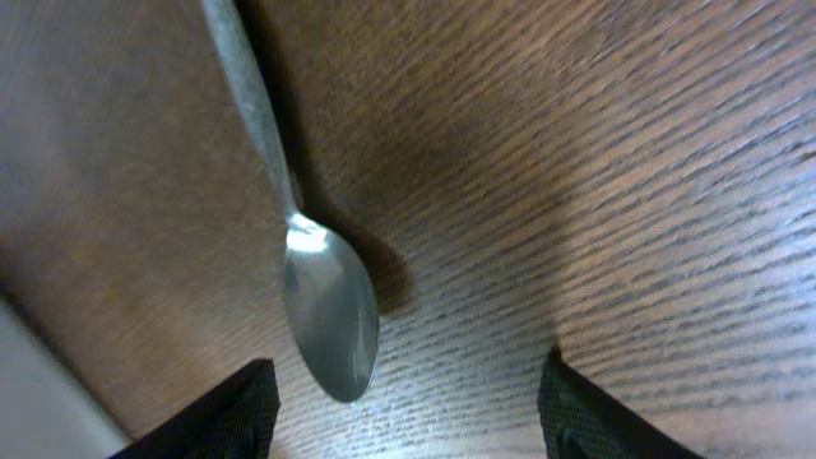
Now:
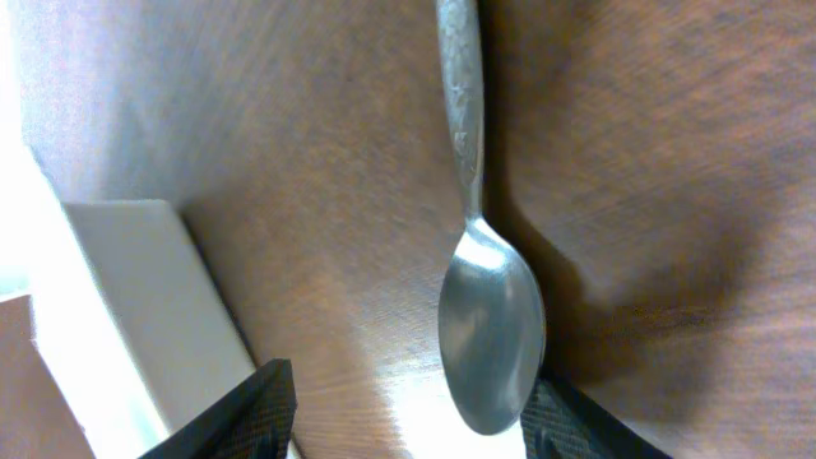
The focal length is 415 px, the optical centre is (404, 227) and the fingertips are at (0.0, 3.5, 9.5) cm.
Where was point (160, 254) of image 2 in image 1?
out of view
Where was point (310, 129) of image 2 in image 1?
[110, 149]
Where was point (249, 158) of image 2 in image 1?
[50, 187]
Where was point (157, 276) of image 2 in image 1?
out of view
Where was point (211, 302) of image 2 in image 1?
[32, 354]
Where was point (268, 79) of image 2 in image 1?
[53, 102]
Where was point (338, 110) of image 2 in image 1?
[134, 127]
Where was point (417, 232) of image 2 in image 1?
[235, 233]
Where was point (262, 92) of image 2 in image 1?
[49, 116]
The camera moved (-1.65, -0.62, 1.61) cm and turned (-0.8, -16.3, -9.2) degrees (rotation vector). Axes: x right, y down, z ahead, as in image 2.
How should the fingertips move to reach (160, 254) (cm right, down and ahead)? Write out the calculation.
In image 1: out of view, so can't triangulate
Depth by eye ≈ 18.2 cm
Right of the camera = (x − centre x) × depth ÷ focal length = (160 − 404) × 18.2 ÷ 415 = -10.7 cm
Down from the camera = (y − centre y) × depth ÷ focal length = (254 − 227) × 18.2 ÷ 415 = 1.2 cm
Offset = (right, down, depth) − fingertips = (-10.7, 1.2, 18.2) − (0.0, 3.5, 9.5) = (-10.7, -2.3, 8.7) cm
Between the fingers? no
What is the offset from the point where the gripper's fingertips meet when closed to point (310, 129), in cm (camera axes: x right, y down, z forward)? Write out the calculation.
In image 1: (110, 149)
Lens distortion: small
Without the rotation = (110, 149) rotated by (0.8, 16.3, 9.2) degrees = (274, 122)
Disparity in x = 274 − 310 = -36 px
Pixels from centre = 274 − 404 = -130 px
Depth = (focal length × move right − pixels from centre × move ahead) ÷ disparity = (415 × (-1.65) − (-130) × 1.61) ÷ (-36) = (-684.75 − (-209.3)) ÷ (-36) = -475.45 ÷ (-36) = 13.2 cm
Right of the camera = (x − centre x) × depth ÷ focal length = (310 − 404) × 13.2 ÷ 415 = -3.0 cm
Down from the camera = (y − centre y) × depth ÷ focal length = (129 − 227) × 13.2 ÷ 415 = -3.1 cm
Offset = (right, down, depth) − fingertips = (-3.0, -3.1, 13.2) − (0.0, 3.5, 9.5) = (-3.0, -6.6, 3.7) cm
Between the fingers? no
